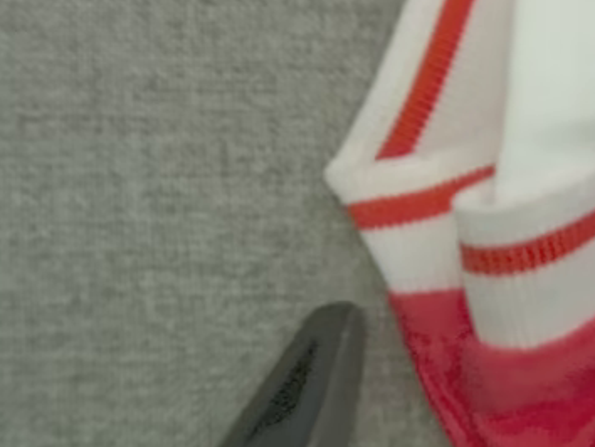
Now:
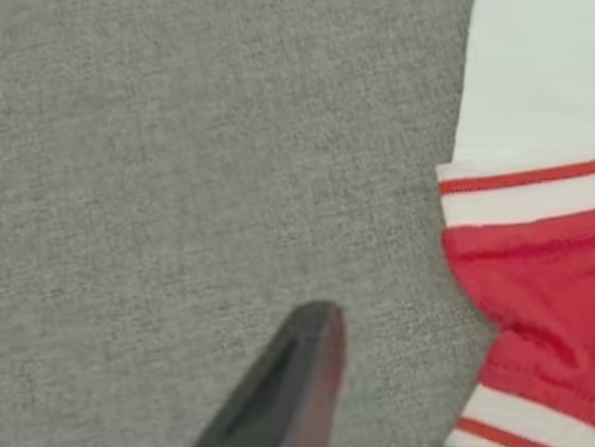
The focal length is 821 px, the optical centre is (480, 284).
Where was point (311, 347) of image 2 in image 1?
on the gripper
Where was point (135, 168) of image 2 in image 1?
out of view
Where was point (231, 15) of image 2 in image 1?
out of view
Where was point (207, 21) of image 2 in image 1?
out of view
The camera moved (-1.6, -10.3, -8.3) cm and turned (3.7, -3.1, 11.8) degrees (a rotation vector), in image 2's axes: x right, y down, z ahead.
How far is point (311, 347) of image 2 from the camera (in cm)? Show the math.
Match in image 1: it moves with the camera, so can't triangulate
Depth ≈ 9.5 cm
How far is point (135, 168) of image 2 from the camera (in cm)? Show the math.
Match in image 1: out of view, so can't triangulate
Depth ≈ 22.5 cm
